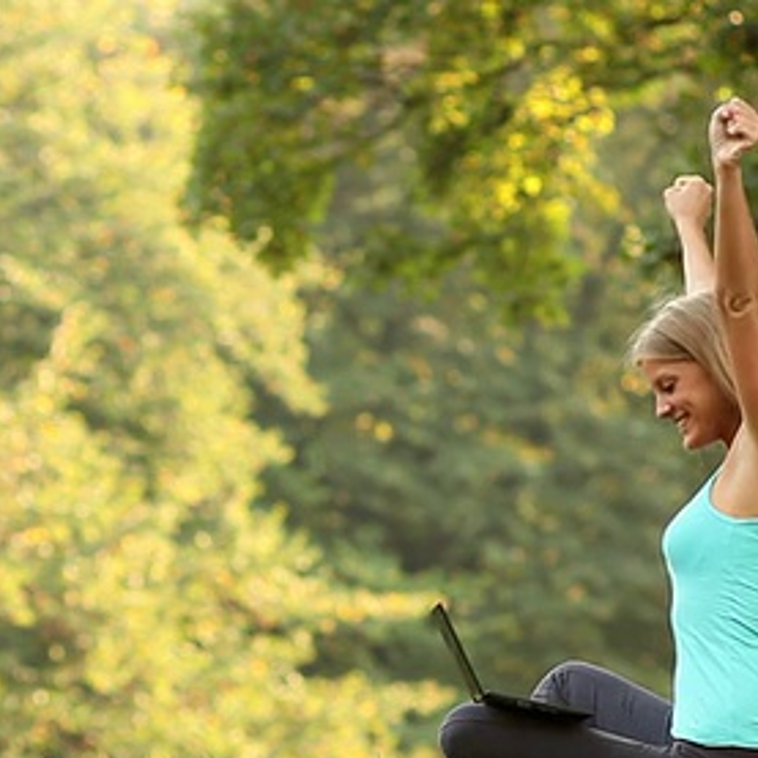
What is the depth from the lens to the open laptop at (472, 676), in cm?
1108.7
